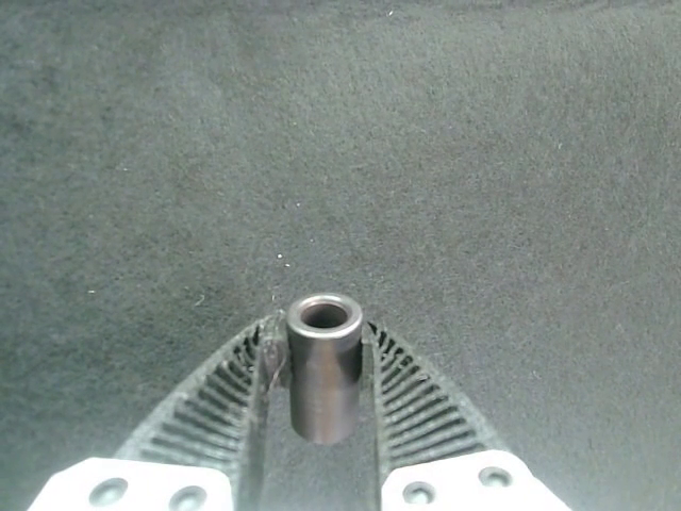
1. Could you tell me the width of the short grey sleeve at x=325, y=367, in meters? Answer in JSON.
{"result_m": 0.018}
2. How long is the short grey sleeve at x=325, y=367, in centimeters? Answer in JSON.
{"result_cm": 4.1}
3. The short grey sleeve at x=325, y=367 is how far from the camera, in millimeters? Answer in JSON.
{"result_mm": 119}
